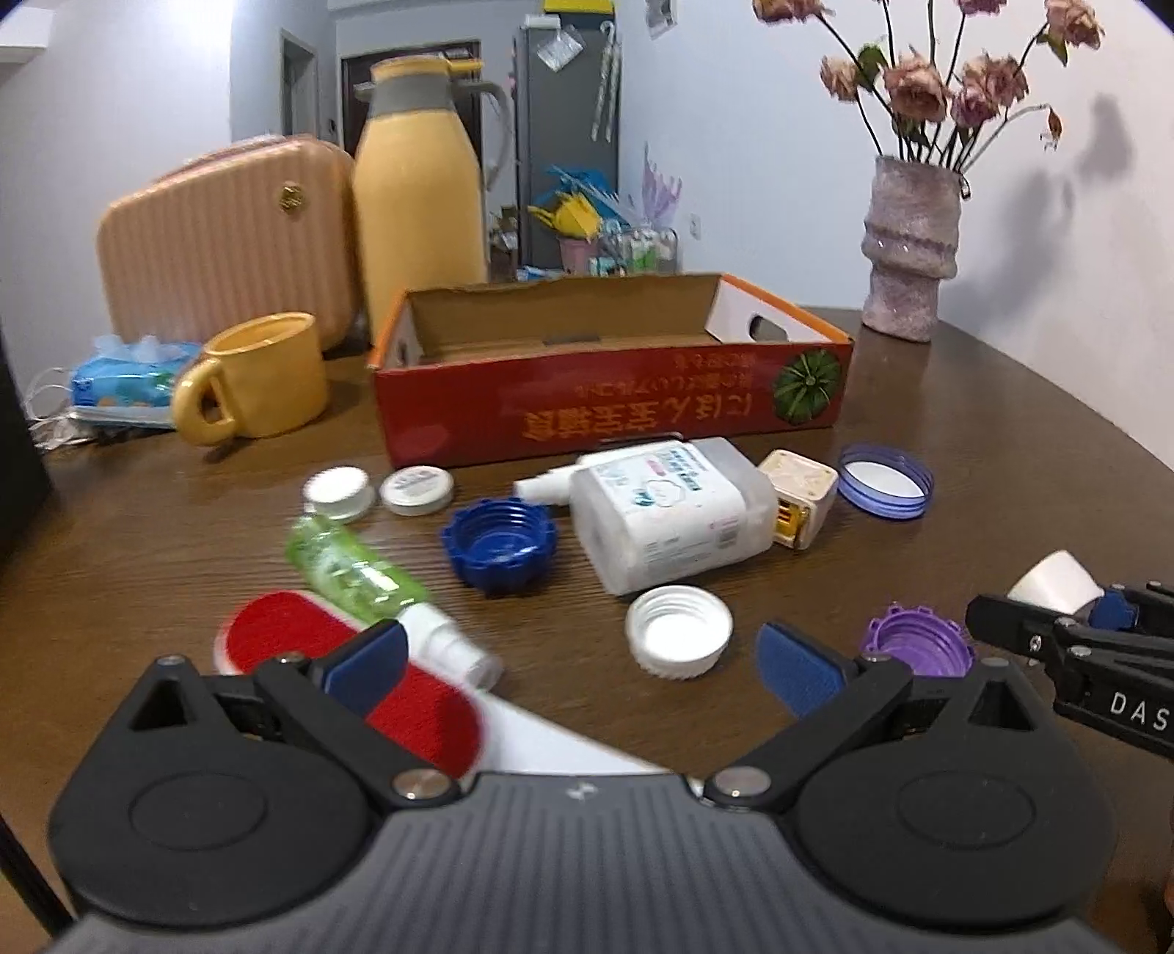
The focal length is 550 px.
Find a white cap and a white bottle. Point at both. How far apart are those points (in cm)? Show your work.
White cap: at (679, 627), depth ≈ 21.5 cm
White bottle: at (670, 511), depth ≈ 23.5 cm
Gap across the image ≈ 4.6 cm
Depth gap = 23.5 − 21.5 = 2.0 cm
Straight-line distance = √(gap across the image² + depth gap²) = √(4.6² + 2.0²) = 5.0 cm
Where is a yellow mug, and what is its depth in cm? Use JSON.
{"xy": [263, 369], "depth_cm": 36.1}
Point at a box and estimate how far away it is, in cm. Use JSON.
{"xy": [486, 372], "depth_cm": 31.0}
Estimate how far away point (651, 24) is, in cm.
179.2
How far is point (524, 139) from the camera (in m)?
2.568
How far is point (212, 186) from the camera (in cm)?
39.3
